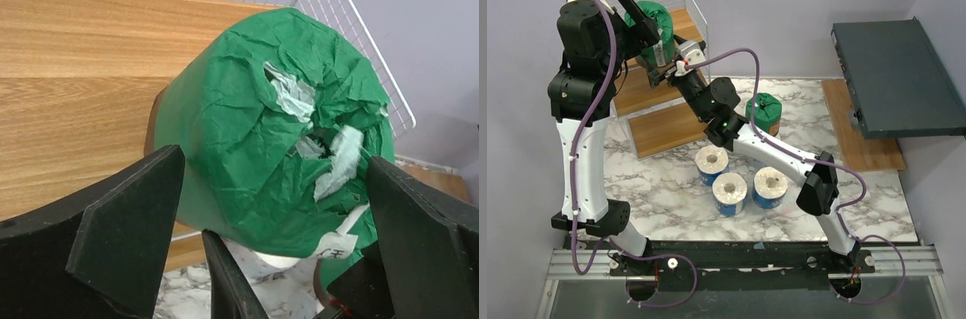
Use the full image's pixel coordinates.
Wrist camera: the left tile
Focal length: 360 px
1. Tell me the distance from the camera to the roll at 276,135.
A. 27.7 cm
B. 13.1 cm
B
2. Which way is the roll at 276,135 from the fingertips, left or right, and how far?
0.3 cm to the right
